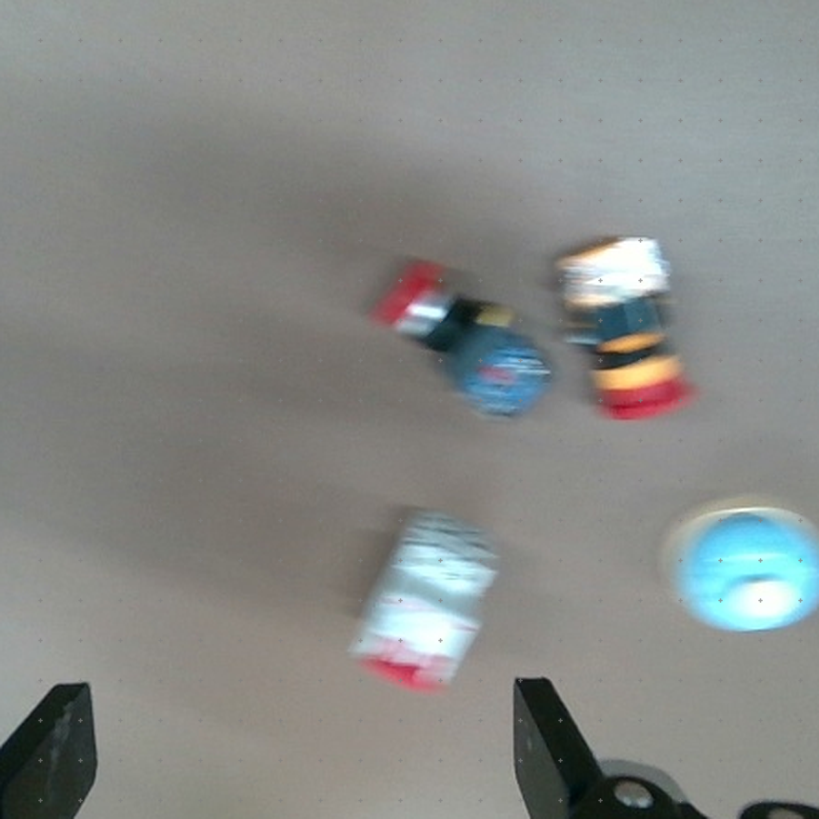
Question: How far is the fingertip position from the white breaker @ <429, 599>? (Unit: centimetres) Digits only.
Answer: 18.2

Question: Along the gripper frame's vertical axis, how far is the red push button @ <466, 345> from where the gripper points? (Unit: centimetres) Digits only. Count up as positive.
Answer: 8.1

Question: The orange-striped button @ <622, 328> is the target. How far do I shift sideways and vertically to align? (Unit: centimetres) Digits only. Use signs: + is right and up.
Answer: (13.1, 8.8)

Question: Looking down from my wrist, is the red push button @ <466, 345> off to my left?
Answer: No

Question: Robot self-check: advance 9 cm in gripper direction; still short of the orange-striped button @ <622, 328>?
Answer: Yes

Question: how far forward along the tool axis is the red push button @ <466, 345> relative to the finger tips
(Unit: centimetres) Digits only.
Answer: 17.0

